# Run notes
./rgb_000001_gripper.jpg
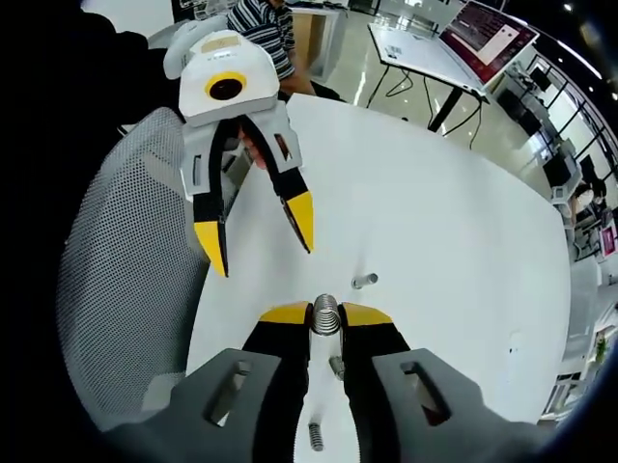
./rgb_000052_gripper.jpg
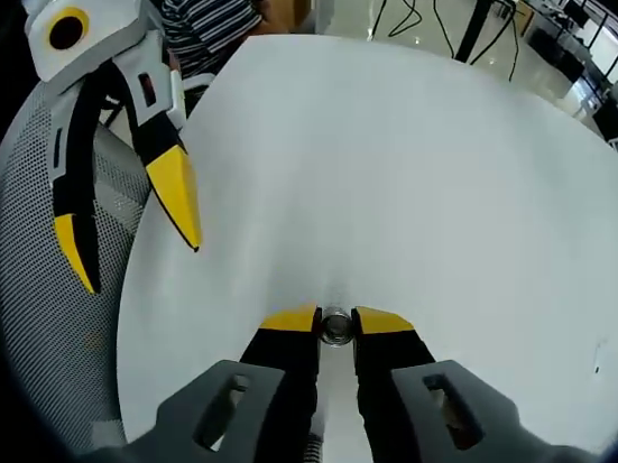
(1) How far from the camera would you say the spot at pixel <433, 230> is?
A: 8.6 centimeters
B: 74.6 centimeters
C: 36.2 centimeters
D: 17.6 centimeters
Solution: D
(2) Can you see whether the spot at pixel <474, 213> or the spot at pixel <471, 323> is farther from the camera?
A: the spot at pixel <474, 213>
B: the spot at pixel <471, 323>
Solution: A
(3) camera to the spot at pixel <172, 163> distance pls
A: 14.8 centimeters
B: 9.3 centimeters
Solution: B
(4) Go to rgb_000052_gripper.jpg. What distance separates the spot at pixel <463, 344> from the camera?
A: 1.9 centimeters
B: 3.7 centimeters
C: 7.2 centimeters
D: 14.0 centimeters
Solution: D
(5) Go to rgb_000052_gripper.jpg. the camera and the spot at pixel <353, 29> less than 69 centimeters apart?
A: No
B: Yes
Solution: A
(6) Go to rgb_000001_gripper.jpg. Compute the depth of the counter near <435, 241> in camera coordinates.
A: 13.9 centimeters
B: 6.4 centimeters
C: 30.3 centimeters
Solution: C
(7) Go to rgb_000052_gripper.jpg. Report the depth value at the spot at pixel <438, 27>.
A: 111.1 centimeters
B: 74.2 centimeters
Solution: A
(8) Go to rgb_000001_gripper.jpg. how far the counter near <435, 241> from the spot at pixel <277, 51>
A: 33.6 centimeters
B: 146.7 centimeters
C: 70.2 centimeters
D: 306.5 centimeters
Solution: C
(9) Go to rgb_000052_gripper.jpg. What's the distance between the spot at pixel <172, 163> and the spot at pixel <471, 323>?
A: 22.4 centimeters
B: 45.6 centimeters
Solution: A
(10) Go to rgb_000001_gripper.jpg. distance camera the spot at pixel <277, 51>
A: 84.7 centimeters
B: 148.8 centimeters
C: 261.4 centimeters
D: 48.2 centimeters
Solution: D
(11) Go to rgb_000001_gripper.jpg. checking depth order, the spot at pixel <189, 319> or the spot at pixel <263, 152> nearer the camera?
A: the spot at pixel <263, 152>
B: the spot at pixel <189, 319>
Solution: A
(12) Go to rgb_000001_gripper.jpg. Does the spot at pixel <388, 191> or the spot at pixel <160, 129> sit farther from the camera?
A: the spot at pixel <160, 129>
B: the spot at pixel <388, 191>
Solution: B
